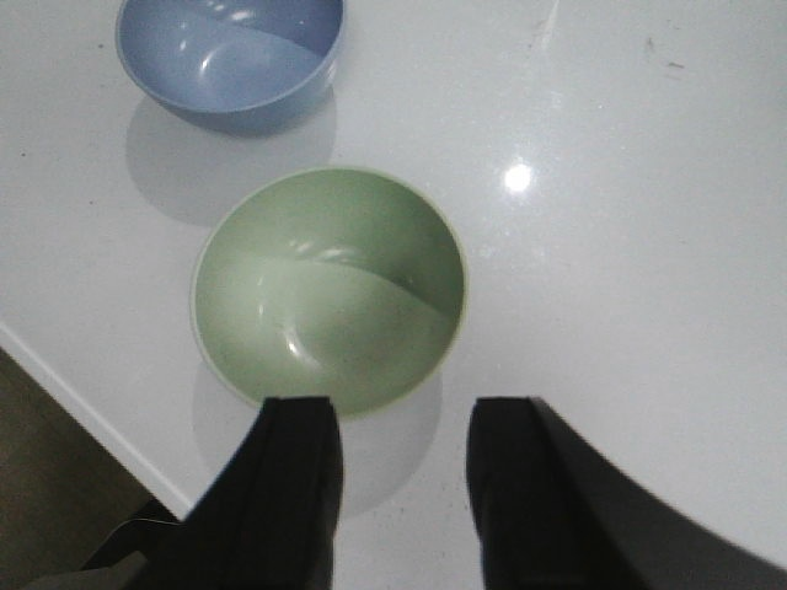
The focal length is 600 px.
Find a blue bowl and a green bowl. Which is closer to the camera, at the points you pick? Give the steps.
Blue bowl: pixel (236, 66), depth ≈ 40.8 cm
Green bowl: pixel (328, 288), depth ≈ 34.5 cm
Comparison: 34.5 < 40.8
Answer: green bowl
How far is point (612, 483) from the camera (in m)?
0.082
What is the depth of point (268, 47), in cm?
41.0
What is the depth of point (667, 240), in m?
0.353
